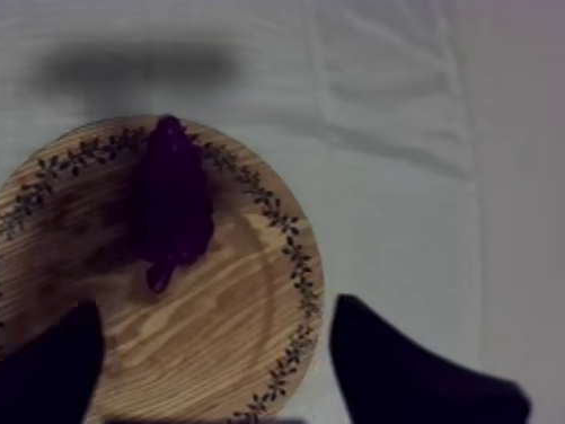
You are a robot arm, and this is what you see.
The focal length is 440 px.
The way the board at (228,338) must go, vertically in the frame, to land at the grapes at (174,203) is up.
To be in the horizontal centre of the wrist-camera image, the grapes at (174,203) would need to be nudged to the right.
